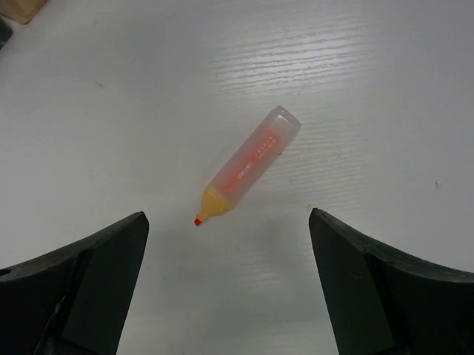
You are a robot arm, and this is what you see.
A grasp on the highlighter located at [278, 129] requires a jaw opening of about 2.4cm.
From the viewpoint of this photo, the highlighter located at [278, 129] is 20.5cm away.
